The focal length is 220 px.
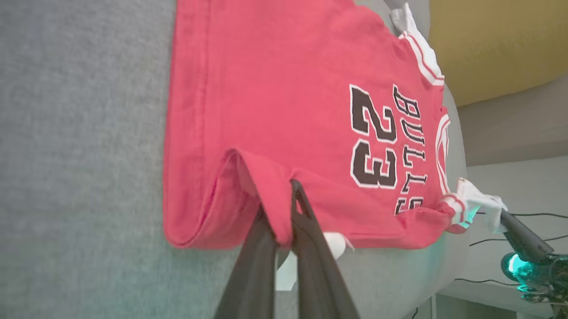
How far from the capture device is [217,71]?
12.3 cm

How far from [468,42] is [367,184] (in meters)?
0.670

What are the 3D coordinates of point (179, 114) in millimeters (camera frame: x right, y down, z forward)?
(-52, -27, 107)

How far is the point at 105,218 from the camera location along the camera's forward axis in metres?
0.089

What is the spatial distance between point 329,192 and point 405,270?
0.211 m

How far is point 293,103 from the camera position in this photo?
15.9cm

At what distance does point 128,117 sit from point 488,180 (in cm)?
127.2

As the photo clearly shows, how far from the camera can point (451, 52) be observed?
0.609 m

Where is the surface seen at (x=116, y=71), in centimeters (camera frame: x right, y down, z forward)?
(-7.5, -4.4, 9.4)

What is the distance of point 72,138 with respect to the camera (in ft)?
0.275

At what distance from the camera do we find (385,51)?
28.1 centimetres

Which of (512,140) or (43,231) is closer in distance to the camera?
(43,231)

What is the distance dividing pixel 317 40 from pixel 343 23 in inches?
2.28

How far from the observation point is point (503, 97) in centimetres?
71.1

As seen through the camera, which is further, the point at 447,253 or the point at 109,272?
the point at 447,253

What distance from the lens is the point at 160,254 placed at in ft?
0.334

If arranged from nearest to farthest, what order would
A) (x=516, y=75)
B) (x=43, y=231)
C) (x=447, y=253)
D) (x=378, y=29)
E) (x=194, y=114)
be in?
(x=43, y=231)
(x=194, y=114)
(x=378, y=29)
(x=447, y=253)
(x=516, y=75)

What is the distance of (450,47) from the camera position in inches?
23.71

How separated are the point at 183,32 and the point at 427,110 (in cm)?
37.4

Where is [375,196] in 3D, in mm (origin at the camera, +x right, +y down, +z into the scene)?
(92, 28, 219)

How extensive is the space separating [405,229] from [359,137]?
127 millimetres

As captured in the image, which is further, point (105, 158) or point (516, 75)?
point (516, 75)

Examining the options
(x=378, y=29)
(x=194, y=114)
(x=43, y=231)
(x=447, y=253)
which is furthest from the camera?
(x=447, y=253)
